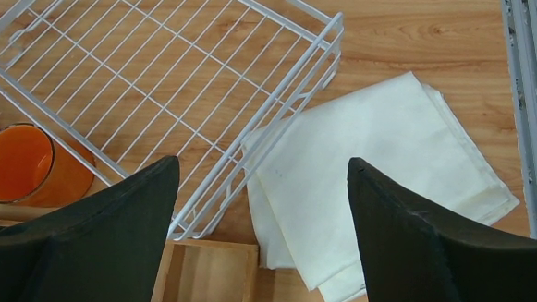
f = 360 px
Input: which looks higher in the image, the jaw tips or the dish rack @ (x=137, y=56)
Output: The dish rack @ (x=137, y=56) is higher in the image.
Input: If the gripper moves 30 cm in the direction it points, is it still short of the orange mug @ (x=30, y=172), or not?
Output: no
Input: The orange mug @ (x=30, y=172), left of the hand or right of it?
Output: The answer is left.
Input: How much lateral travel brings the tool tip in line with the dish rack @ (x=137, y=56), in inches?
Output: About 7.5 in left.
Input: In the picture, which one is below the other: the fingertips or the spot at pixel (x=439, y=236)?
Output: In the picture, the spot at pixel (x=439, y=236) is below the fingertips.
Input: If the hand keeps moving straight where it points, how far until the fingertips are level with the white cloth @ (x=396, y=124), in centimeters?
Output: Roughly 18.6 cm.
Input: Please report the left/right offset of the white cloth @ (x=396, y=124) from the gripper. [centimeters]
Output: Close to 14.5 cm right.
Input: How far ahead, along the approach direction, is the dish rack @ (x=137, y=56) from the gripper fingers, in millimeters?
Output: The dish rack @ (x=137, y=56) is 312 mm ahead.
